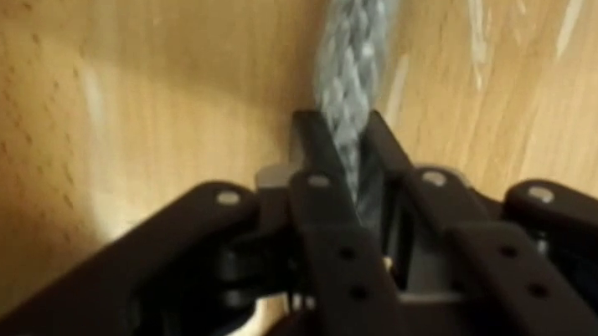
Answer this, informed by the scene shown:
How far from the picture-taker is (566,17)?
17.9cm

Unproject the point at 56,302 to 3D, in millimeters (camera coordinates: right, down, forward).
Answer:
(-36, 20, 88)

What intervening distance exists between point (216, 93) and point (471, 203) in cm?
7.3

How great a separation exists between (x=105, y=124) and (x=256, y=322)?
78 mm

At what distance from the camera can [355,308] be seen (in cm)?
8.4

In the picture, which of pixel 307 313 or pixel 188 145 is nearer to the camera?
pixel 307 313

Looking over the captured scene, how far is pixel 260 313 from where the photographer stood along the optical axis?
0.629ft

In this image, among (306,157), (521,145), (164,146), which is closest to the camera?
(306,157)

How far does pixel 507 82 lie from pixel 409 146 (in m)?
0.033

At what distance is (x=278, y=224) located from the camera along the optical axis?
122mm

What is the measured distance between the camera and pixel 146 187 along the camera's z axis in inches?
6.62

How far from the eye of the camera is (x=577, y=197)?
0.127 metres

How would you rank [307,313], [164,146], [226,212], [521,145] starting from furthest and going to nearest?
1. [521,145]
2. [164,146]
3. [226,212]
4. [307,313]

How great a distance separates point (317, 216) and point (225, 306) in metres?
0.028

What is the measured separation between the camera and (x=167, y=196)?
0.171 metres

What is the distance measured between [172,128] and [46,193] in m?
0.039

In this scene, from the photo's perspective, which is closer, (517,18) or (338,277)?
(338,277)

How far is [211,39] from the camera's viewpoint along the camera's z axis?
15.7 centimetres

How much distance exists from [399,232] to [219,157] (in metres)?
0.058

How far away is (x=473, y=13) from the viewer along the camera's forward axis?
172mm

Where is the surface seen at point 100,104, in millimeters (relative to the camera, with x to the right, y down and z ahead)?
(-52, -17, 156)

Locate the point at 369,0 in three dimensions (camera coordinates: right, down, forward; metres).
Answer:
(0.017, -0.042, 0.153)
